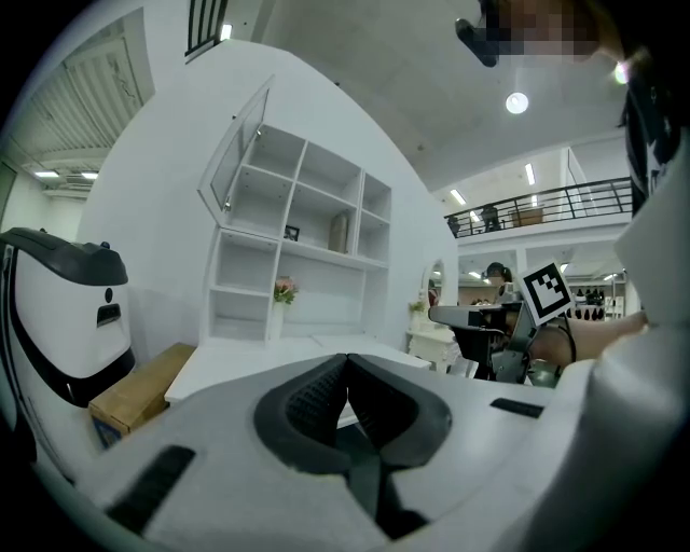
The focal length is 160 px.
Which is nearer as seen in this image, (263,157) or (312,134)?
(263,157)

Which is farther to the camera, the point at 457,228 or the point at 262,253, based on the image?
the point at 457,228

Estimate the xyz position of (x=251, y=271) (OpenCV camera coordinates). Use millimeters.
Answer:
(-523, -24, 843)

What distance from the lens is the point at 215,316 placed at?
0.699 metres

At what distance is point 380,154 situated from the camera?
146.1 centimetres

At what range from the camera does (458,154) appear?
383.8cm

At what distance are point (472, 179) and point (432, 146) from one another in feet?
5.597

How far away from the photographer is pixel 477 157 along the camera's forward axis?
351.6 cm

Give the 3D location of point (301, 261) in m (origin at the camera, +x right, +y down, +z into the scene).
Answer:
(-0.276, -0.089, 1.010)

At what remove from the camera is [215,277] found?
60.8 cm

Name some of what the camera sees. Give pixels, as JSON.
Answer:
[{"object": "glass-paned cabinet door", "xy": [232, 163]}]

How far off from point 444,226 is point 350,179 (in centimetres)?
177.5

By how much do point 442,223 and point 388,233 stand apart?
157.1 cm

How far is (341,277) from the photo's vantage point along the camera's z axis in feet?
3.819

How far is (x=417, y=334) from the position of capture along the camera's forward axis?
4.741 ft

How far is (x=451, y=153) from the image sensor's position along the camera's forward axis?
3.986 meters

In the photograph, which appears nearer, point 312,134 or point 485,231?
point 312,134

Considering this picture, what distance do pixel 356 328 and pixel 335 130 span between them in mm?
1703
